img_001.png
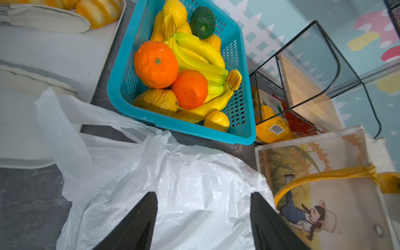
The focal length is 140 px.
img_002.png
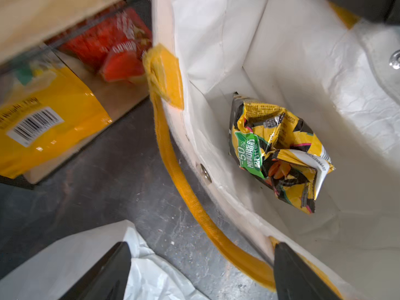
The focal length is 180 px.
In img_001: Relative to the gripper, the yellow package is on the right.
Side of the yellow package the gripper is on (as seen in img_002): right
